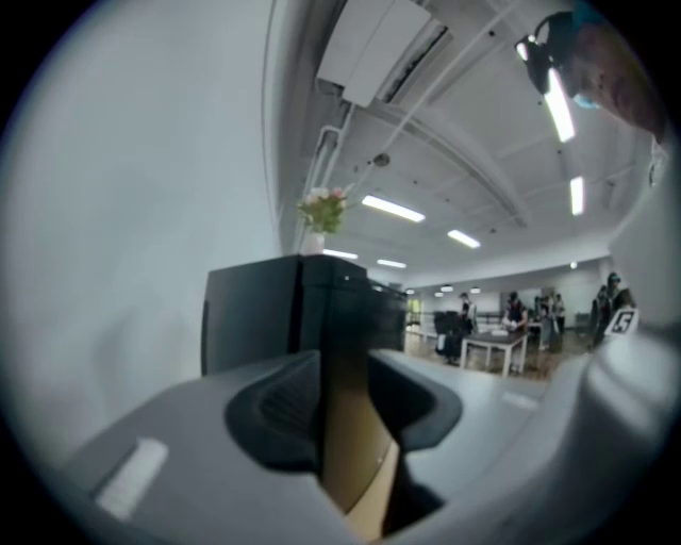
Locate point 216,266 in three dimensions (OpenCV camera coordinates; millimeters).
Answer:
(-566, -33, 620)

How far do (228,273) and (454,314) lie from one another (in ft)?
14.216

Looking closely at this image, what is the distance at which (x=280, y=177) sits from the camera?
1992 mm

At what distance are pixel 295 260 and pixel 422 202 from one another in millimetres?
4143

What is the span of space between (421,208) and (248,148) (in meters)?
3.960

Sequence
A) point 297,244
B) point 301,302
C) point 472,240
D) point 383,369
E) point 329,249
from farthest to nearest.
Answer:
point 329,249, point 297,244, point 472,240, point 301,302, point 383,369

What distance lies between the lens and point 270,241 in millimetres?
2187

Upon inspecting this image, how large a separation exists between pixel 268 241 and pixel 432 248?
5635mm

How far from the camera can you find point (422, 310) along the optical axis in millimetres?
5686

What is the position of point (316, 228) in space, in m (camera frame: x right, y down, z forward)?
(-0.068, -0.126, 0.431)

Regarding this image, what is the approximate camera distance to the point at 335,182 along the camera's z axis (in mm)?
3121

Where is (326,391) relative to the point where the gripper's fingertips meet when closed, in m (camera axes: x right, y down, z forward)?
(-0.020, 0.044, 0.005)

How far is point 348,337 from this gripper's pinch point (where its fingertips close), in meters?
0.020

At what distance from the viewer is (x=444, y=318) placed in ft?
8.945

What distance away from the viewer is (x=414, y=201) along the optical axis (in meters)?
3.404

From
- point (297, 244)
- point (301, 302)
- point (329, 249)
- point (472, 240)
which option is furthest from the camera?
point (329, 249)

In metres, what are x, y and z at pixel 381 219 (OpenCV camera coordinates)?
(1.132, -1.526, 4.307)

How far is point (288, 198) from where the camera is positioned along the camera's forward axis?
3.030 metres

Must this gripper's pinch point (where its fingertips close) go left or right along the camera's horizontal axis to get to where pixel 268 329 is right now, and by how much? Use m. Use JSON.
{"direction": "left", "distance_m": 0.083}

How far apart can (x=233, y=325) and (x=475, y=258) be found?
22.296ft

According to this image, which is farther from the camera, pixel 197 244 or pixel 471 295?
pixel 471 295

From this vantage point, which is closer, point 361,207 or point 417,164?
point 417,164

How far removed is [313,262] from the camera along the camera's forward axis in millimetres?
143

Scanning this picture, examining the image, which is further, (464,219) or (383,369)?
(464,219)

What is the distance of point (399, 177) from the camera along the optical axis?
278.0cm

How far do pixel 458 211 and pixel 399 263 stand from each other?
292.4 cm

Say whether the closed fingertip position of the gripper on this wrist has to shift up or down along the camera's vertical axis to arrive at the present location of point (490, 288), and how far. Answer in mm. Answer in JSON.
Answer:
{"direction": "down", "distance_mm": 483}
